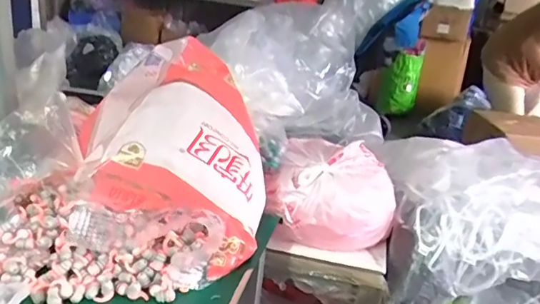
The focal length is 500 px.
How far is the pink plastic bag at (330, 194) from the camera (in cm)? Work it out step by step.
Endpoints: (266, 194), (394, 194)
Physical span ~ 21.8 cm
Apparent span = 394 - 266 = 128 px
Depth = focal length * physical span / apparent span = 500 * 21.8 / 128 = 85.2 cm
